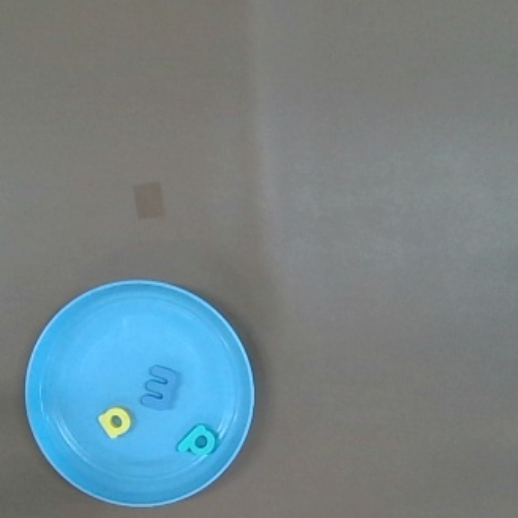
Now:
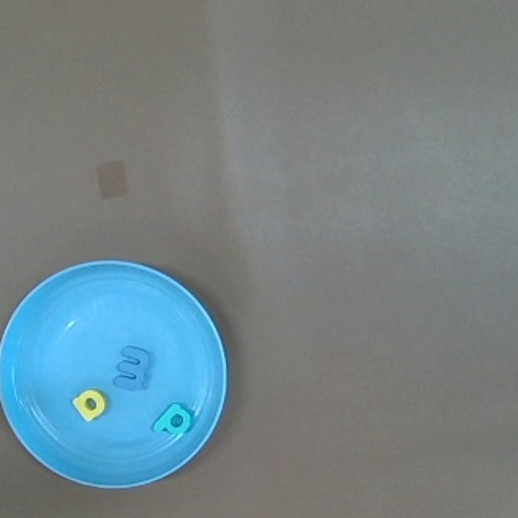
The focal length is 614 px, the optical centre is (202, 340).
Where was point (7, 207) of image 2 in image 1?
[43, 222]
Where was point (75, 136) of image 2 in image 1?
[114, 156]
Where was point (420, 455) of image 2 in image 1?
[441, 486]
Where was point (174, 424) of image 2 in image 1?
[198, 445]
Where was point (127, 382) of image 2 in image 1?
[153, 402]
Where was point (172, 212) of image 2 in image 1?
[207, 235]
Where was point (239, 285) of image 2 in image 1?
[269, 309]
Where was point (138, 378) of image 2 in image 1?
[164, 397]
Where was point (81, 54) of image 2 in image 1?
[124, 76]
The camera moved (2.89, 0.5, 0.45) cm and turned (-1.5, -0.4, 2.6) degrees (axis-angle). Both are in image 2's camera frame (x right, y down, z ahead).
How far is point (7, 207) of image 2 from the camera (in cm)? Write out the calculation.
In image 1: (43, 222)
Lens distortion: small
Without the rotation = (43, 222) rotated by (1.5, 0.4, -2.6) degrees = (41, 213)
Shift in x = 41 - 7 = 34 px
Pixels from centre = 41 - 202 = -161 px
Depth = (focal length * move right - pixels from centre * move ahead) / shift = (614 * 2.89 - (-161) * 0.45) / 34 = (1774.46 - (-72.45)) / 34 = 1846.91 / 34 = 54.3 cm
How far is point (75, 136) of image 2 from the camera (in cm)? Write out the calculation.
In image 1: (114, 156)
Lens distortion: small
Without the rotation = (114, 156) rotated by (1.5, 0.4, -2.6) degrees = (109, 143)
Shift in x = 109 - 75 = 34 px
Pixels from centre = 109 - 202 = -93 px
Depth = (focal length * move right - pixels from centre * move ahead) / shift = (614 * 2.89 - (-93) * 0.45) / 34 = (1774.46 - (-41.85)) / 34 = 1816.31 / 34 = 53.4 cm
